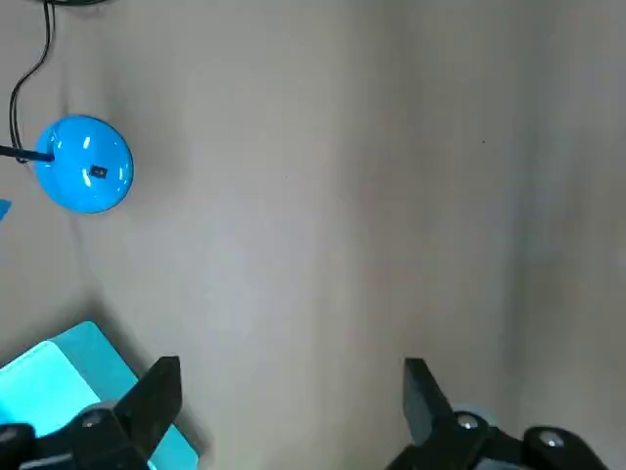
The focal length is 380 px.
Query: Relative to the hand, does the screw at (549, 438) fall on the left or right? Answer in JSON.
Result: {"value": "right"}
